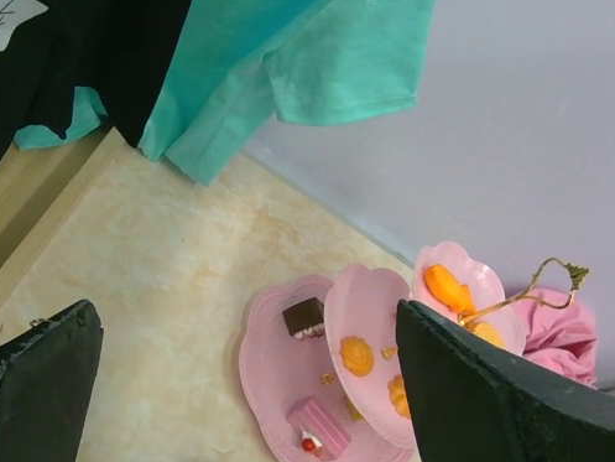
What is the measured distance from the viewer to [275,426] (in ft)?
1.86

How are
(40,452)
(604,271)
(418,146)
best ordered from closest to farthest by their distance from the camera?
(40,452), (418,146), (604,271)

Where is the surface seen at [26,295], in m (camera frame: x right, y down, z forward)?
(-0.270, 0.062, 0.483)

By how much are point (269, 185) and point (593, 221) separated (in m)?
0.45

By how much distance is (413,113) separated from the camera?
0.71 metres

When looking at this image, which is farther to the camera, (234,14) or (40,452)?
(234,14)

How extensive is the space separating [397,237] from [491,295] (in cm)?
33.0

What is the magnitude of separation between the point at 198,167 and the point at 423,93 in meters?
0.29

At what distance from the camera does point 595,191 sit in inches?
29.45

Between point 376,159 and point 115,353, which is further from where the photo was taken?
point 376,159

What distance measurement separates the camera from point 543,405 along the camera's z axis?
8.2cm

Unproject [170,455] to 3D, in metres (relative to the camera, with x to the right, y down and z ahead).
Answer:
(-0.132, 0.215, 0.494)

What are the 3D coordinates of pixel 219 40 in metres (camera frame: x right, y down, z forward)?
(-0.088, -0.189, 0.529)

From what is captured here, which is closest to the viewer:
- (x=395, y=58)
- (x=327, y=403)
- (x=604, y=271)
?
(x=395, y=58)

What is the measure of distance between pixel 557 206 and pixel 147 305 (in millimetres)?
569

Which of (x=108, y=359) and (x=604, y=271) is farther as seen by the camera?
(x=604, y=271)

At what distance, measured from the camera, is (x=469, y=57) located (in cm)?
64.6

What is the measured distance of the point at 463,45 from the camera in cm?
63.7

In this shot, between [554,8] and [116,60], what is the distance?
453 millimetres

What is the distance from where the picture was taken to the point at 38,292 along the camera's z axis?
0.49m

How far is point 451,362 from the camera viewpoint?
11.2cm

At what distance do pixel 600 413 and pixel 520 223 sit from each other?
2.558 ft

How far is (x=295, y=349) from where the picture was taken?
64.3cm
